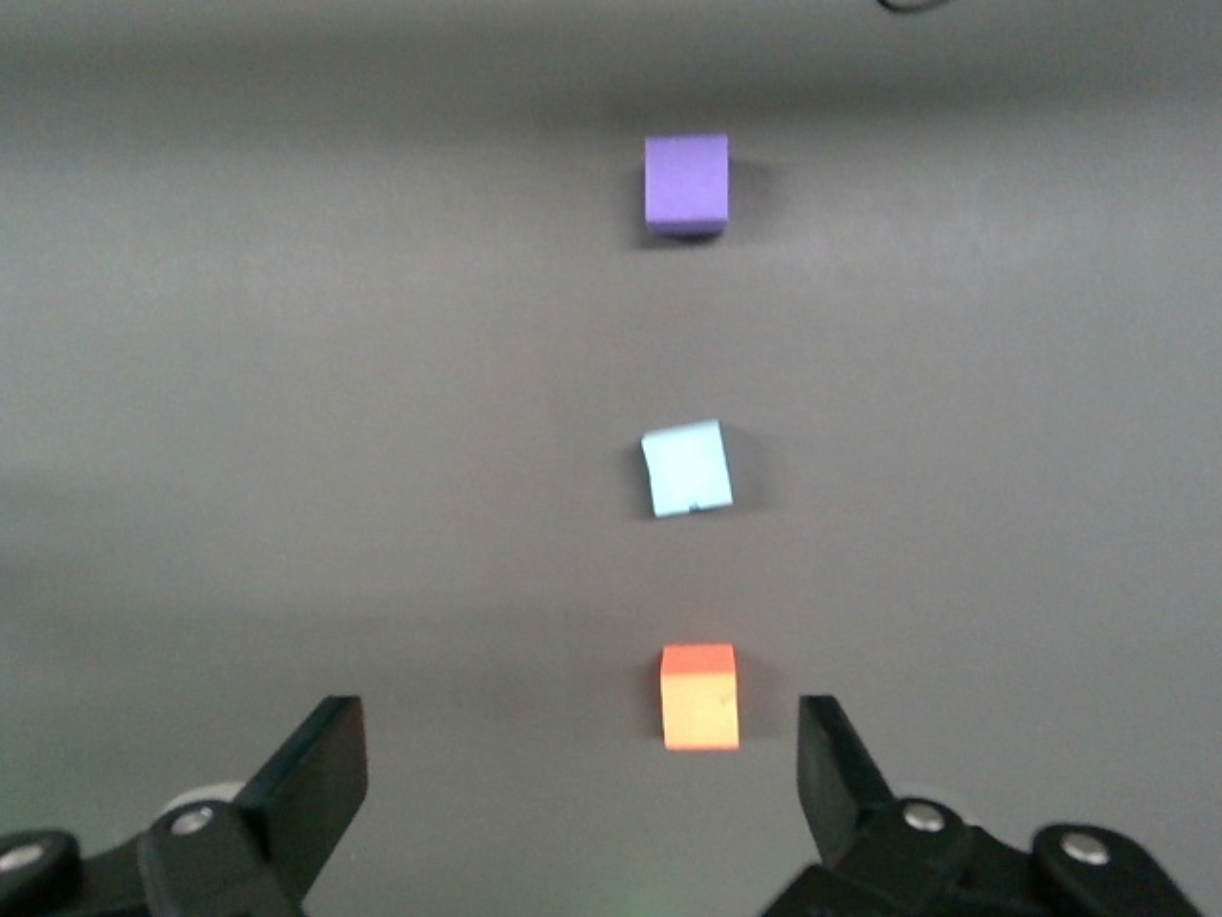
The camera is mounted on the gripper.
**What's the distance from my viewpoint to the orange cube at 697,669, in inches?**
about 24.1 inches

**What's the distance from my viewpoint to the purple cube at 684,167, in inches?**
about 21.7 inches

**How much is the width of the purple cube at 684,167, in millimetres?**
about 61 millimetres

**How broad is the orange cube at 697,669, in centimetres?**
about 6.0 centimetres

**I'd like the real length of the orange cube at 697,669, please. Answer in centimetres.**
about 8.6 centimetres

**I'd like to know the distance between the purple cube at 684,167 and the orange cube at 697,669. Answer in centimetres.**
about 39.7 centimetres

